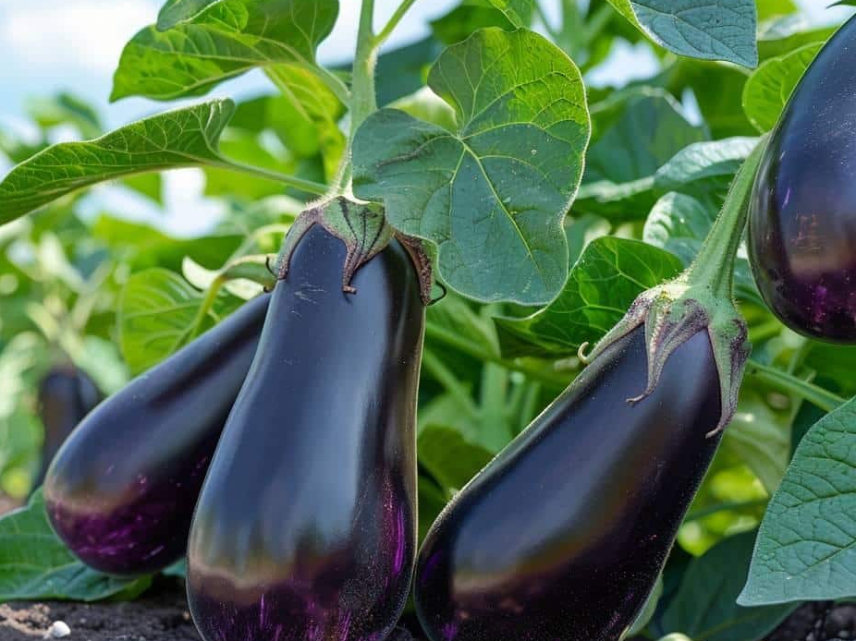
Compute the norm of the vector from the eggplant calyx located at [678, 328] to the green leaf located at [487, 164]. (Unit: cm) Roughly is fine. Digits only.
11
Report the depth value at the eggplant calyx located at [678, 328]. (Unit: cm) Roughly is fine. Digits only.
75
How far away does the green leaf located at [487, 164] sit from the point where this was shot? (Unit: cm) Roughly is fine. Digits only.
79
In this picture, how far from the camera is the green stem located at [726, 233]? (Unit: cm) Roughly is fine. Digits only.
77
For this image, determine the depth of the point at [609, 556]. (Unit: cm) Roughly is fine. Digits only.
75
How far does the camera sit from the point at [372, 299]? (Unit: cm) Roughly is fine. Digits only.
78
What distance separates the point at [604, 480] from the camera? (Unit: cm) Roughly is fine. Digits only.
74
